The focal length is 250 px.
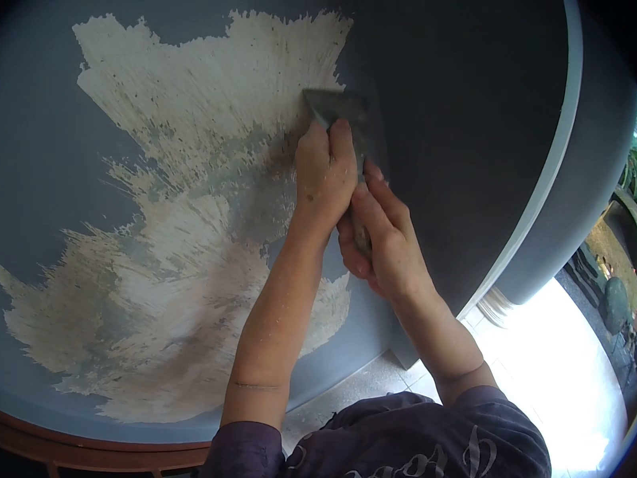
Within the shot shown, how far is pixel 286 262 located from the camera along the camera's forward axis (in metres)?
0.218

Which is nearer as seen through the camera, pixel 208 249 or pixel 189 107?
pixel 189 107

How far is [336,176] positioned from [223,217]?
0.439 feet

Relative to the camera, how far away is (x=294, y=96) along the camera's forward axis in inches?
8.19

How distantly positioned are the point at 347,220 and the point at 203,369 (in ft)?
1.481

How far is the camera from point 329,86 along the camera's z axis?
0.217 m

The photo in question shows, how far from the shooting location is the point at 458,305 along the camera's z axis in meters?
1.421

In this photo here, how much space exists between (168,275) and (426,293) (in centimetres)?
28.1

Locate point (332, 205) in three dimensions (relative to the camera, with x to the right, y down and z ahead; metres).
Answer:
(0.011, -0.028, 0.201)

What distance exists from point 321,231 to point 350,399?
1577mm

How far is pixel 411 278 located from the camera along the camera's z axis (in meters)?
0.186

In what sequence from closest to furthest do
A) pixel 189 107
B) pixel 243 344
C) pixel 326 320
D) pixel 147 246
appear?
pixel 189 107 → pixel 147 246 → pixel 243 344 → pixel 326 320

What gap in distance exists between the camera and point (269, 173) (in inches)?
9.84

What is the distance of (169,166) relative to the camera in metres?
0.183

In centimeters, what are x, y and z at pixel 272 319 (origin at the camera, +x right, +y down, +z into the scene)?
(-4.5, 8.0, 23.0)

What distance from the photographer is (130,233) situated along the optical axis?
193mm

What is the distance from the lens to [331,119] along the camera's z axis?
0.215m

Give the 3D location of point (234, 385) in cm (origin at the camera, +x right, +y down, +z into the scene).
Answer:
(-9.9, 17.6, 24.3)

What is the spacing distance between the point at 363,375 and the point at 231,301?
1413 millimetres

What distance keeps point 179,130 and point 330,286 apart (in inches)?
15.20

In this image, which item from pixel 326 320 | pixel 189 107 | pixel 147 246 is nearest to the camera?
pixel 189 107

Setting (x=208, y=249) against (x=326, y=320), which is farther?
(x=326, y=320)
